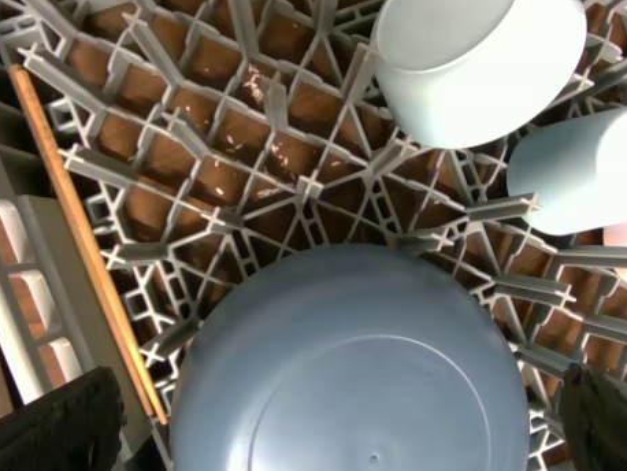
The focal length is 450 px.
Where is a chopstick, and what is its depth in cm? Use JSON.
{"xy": [82, 244], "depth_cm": 28.1}
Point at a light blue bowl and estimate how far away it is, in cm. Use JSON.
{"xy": [370, 388], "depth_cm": 20.6}
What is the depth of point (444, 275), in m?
0.240
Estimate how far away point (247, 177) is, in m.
0.309
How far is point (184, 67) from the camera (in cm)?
30.1
